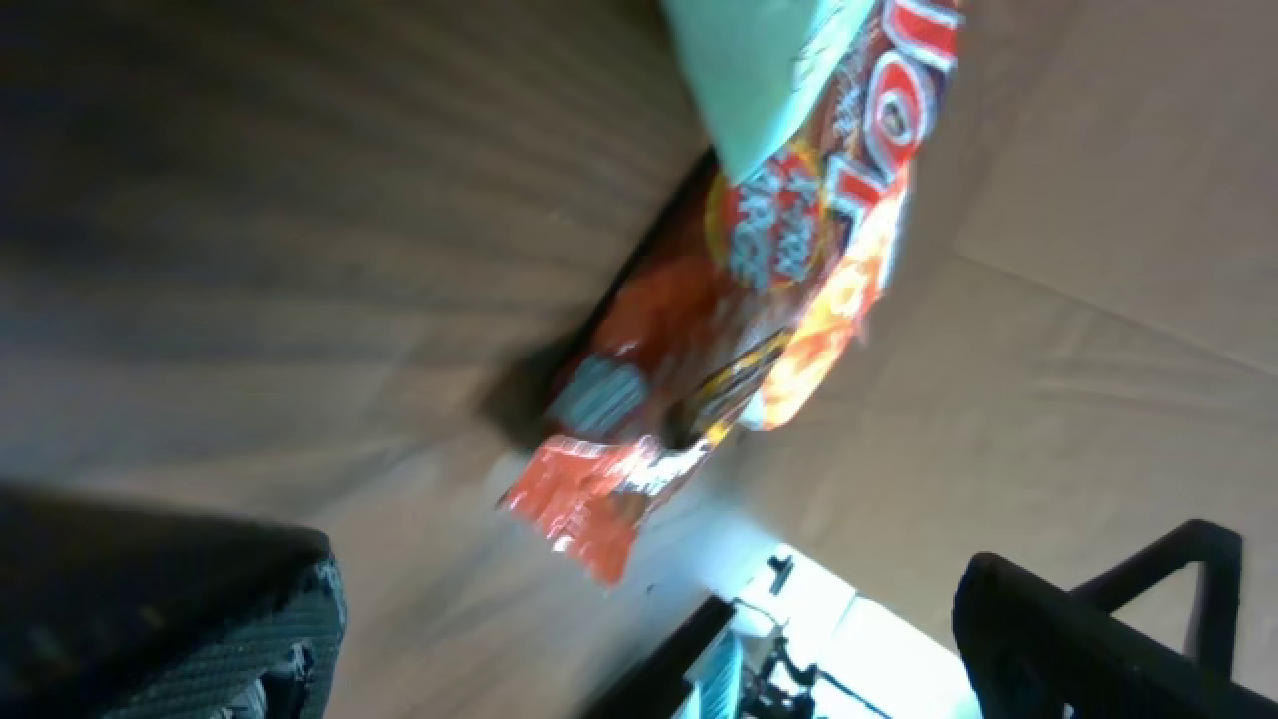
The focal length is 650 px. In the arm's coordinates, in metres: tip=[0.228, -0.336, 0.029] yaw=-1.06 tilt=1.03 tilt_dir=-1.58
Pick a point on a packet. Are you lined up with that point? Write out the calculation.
Packet: at (721, 332)
Going straight down, the gripper lands at: (505, 497)
Error right in the image ~ 0.048 m
Error up in the image ~ 0.003 m
Image right, in the arm's axes = (cos(yaw), sin(yaw)) = (cos(-1.06), sin(-1.06)) = (0.489, -0.872)
Image up, in the arm's axes = (-sin(yaw), cos(yaw)) = (0.872, 0.489)
Move = error right * image right + error up * image up = 0.048 * (0.489, -0.872) + 0.003 * (0.872, 0.489) = (0.026, -0.040) m
Target = tip + move = (0.228, -0.336) + (0.026, -0.040) = (0.254, -0.376) m
Length of the move = sqrt(0.026**2 + (-0.040)**2) = 0.048 m
Lined up (within 0.02 m)? 0.048 >= 0.02, so no
